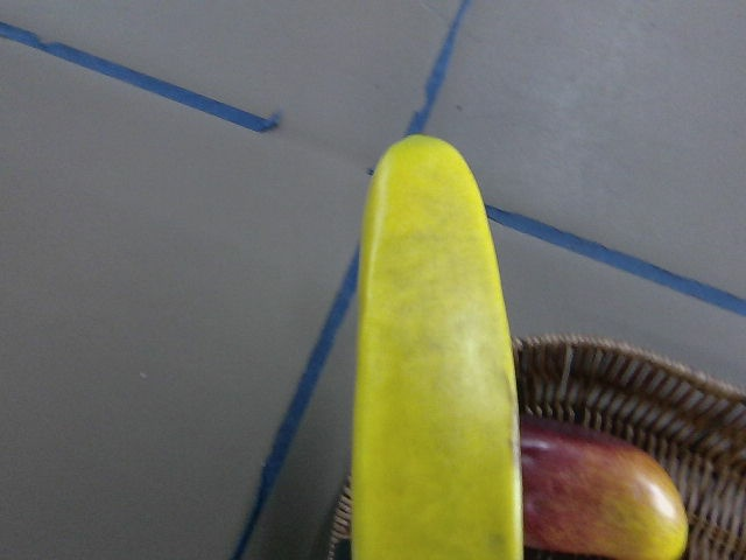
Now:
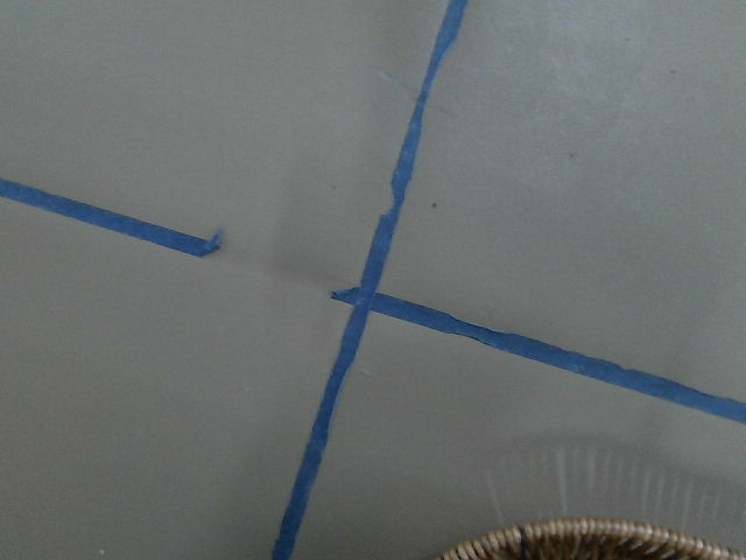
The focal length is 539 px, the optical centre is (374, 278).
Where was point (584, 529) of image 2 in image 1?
[573, 340]
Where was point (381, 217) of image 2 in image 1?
[415, 113]
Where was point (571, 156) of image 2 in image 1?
[571, 80]
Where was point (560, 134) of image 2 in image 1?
[563, 63]
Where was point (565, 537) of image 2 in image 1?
[559, 346]
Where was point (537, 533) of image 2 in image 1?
[536, 342]
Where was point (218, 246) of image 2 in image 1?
[276, 124]
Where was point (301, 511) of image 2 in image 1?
[326, 349]
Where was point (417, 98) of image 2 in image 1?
[451, 26]
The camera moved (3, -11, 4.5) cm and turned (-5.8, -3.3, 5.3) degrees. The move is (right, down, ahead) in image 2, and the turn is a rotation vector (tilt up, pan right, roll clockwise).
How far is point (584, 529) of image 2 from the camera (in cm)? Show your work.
Same point in image 1: (573, 340)
Lens distortion: small
With the camera's turn undone = (573, 340) rotated by (5.8, 3.3, -5.3) degrees = (610, 266)
Disparity in y = 266 - 529 = -263 px
Pixels from centre = 266 - 278 = -12 px
Depth = (focal length × move down - pixels from centre × move ahead) / disparity = (539 × (-11) - (-12) × 4.5) / (-263) = (-5929 - (-54)) / (-263) = -5875 / (-263) = 22.3 cm
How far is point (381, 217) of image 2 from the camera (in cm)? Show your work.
Same point in image 1: (415, 113)
Lens distortion: small
With the camera's turn undone = (415, 113) rotated by (5.8, 3.3, -5.3) degrees = (430, 45)
Disparity in y = 45 - 217 = -172 px
Pixels from centre = 45 - 278 = -233 px
Depth = (focal length × move down - pixels from centre × move ahead) / disparity = (539 × (-11) - (-233) × 4.5) / (-172) = (-5929 - (-1048.5)) / (-172) = -4880.5 / (-172) = 28.4 cm
